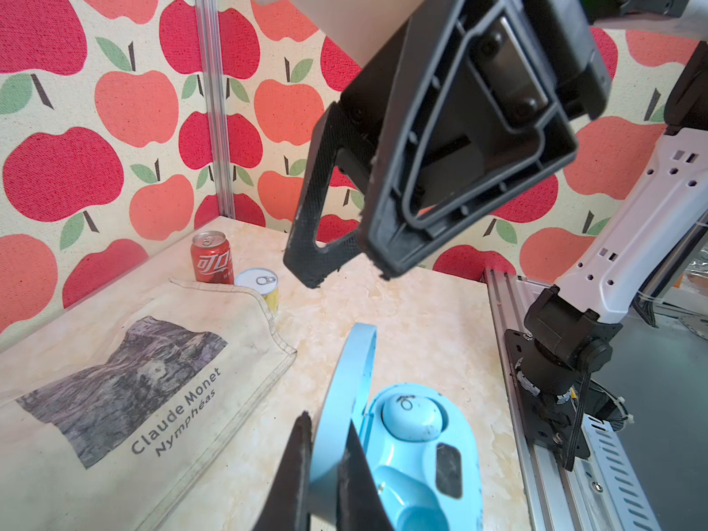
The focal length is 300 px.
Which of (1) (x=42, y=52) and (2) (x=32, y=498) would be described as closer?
(2) (x=32, y=498)

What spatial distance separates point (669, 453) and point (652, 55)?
563 mm

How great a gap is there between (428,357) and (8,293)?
0.669 m

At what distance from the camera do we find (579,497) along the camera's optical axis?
36.6cm

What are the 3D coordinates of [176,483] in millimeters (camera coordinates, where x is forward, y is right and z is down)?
(291, -184, 210)

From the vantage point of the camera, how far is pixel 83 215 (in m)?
0.493

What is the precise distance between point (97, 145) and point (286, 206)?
43.5 centimetres

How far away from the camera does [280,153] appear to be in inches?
29.90

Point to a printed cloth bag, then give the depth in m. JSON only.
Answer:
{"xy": [87, 390], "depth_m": 0.284}

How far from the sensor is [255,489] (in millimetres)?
310

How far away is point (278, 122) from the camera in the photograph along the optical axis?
725mm

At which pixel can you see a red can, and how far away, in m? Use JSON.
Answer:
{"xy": [213, 259], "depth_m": 0.470}

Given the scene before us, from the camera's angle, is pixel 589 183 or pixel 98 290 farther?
pixel 589 183

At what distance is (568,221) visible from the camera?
673 millimetres

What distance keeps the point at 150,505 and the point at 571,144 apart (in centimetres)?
40.1

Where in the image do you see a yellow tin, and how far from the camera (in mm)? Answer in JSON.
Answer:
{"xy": [260, 288], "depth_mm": 483}

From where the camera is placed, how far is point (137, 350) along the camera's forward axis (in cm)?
34.8

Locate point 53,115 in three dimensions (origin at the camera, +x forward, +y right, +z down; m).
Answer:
(0.422, -0.483, -0.225)

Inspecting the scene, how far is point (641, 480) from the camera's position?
15.64 inches

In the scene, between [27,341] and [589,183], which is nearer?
[27,341]
